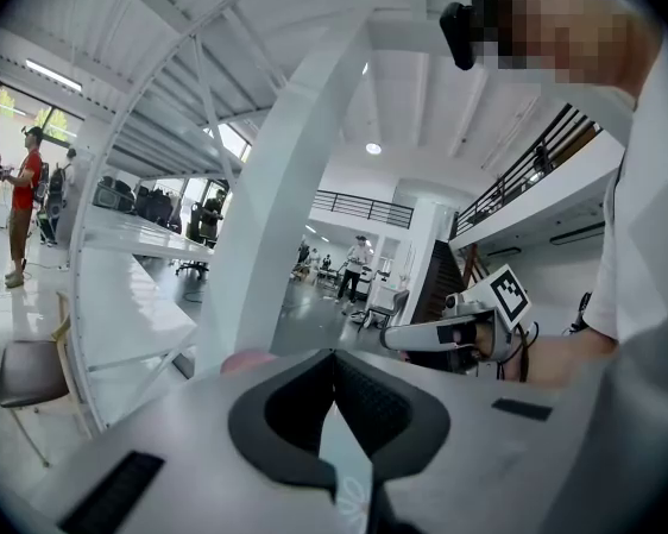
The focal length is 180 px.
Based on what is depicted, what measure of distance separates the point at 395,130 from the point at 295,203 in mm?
7014

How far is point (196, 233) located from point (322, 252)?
4.17m

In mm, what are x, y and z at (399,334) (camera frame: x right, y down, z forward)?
(82, 85, 209)

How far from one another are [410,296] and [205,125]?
8.916 feet

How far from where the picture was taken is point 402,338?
0.675ft

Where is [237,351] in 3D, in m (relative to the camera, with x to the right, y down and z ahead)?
(-0.346, 0.305, 0.567)

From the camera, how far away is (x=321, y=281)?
18.294 ft

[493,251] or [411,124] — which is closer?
[493,251]

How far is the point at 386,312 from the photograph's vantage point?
8.496ft

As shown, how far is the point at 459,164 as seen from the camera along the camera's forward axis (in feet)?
17.57

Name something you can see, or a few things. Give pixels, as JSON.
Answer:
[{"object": "plate", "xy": [246, 363]}]

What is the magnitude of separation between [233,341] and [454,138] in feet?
25.08

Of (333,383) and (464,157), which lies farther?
(464,157)

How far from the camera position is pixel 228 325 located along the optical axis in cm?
56.3

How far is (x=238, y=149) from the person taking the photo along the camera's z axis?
5.21 metres

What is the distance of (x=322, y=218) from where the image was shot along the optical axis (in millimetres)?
6681

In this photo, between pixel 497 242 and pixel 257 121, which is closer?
pixel 497 242

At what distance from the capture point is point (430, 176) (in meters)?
5.71
